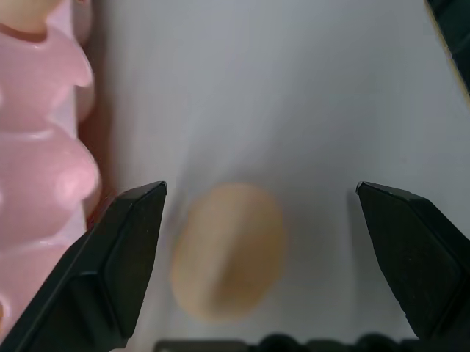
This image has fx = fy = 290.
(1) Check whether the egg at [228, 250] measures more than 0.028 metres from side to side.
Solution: Yes
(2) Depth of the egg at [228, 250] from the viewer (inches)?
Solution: Roughly 4.1 inches from the viewpoint.
